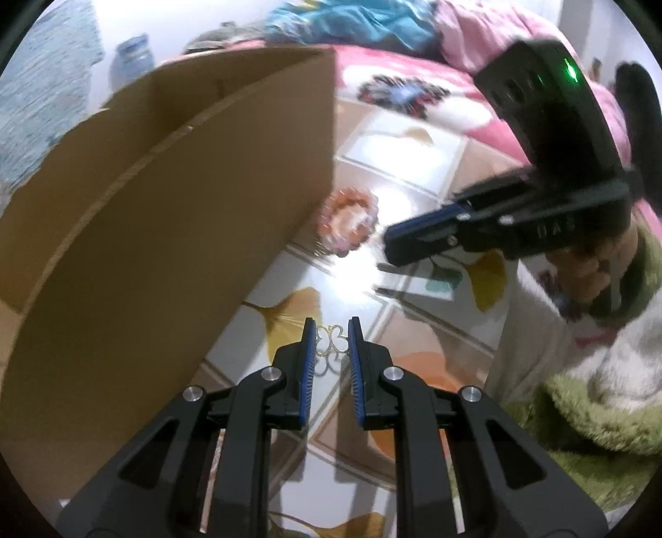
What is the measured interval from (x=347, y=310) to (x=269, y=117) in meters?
0.115

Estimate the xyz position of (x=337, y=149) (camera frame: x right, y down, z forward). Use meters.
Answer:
(0.006, -0.114, 0.225)

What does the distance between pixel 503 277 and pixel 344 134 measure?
0.197 m

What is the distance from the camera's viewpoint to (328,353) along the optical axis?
142 mm

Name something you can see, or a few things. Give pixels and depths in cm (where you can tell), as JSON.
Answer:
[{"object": "ginkgo-leaf patterned cloth", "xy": [397, 152], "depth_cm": 21.5}, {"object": "pink bead bracelet", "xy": [349, 223]}, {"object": "cardboard box", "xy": [164, 206], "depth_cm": 6.8}, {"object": "small gold butterfly ornament", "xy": [331, 344], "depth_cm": 14.5}]

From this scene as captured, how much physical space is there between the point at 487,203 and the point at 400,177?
0.081 meters

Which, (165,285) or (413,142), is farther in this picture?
(413,142)

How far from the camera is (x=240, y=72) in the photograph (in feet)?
0.481

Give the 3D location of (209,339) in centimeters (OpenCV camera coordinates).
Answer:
(-7.1, 4.2, 13.4)

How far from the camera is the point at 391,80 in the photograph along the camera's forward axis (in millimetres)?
287

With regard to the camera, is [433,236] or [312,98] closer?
[312,98]

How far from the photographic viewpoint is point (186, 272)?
94 mm

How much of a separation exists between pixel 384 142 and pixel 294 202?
0.126 m

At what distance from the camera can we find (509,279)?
165 millimetres

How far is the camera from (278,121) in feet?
0.330

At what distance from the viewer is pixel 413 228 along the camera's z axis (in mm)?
142

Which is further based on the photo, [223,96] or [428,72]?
[428,72]

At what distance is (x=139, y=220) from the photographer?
0.061 m
